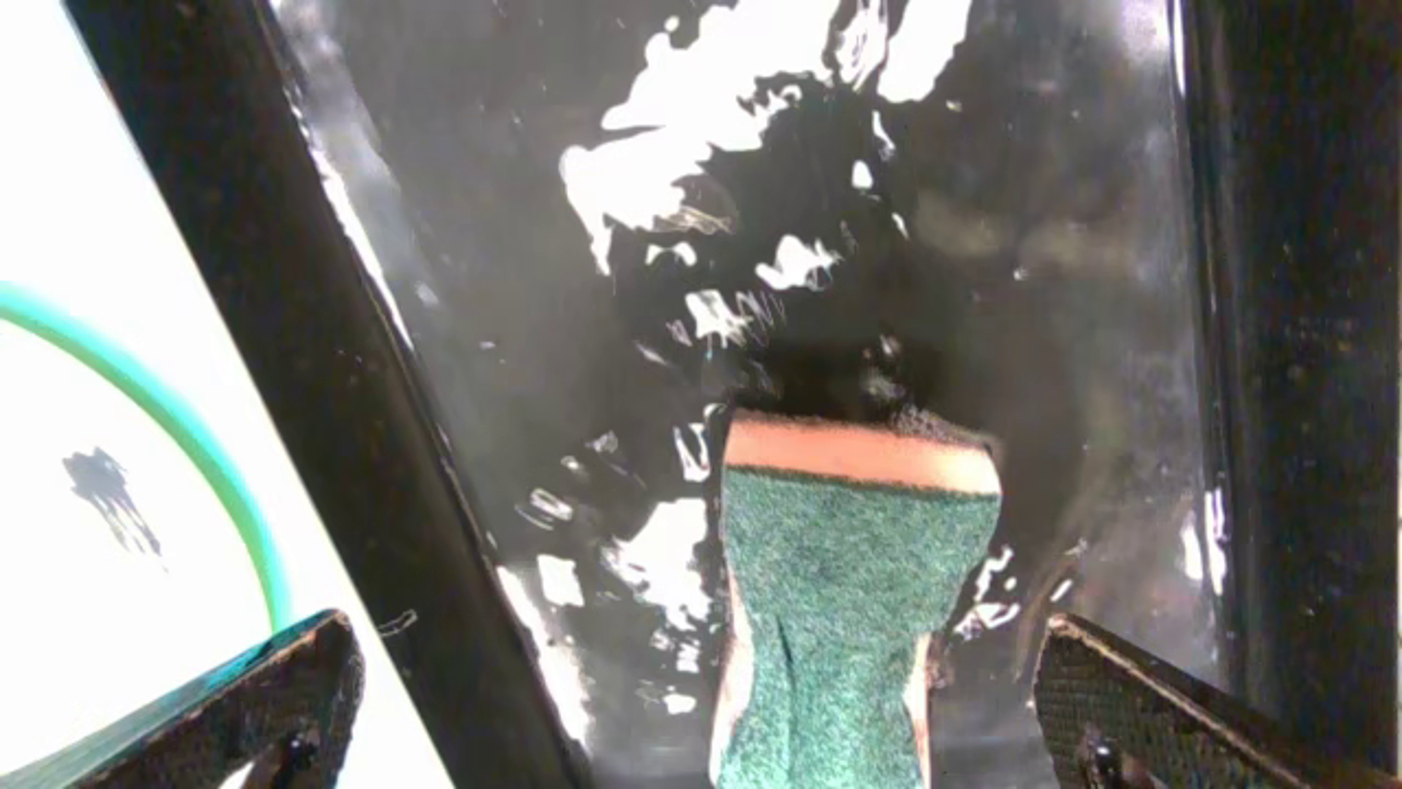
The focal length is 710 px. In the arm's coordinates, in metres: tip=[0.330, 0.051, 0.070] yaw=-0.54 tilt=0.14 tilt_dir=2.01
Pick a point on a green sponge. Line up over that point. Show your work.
Green sponge: pixel (855, 555)
Going straight down, the gripper lands at: (724, 482)
Gap right in the image ≈ 0.026 m
Gap up in the image ≈ -0.012 m
Image right, in the arm's axes = (cos(yaw), sin(yaw)) = (cos(-0.54), sin(-0.54)) = (0.858, -0.514)
Image up, in the arm's axes = (-sin(yaw), cos(yaw)) = (0.514, 0.858)
Move = gap right × image right + gap up × image up = 0.026 × (0.858, -0.514) + (-0.012) × (0.514, 0.858) = (0.016, -0.024) m
New position = tip + move = (0.330, 0.051) + (0.016, -0.024) = (0.346, 0.027) m
Distance to move = √(0.016² + (-0.024)²) = 0.029 m
Already lined up (within 0.02 m)? 0.029 ≥ 0.02, so no
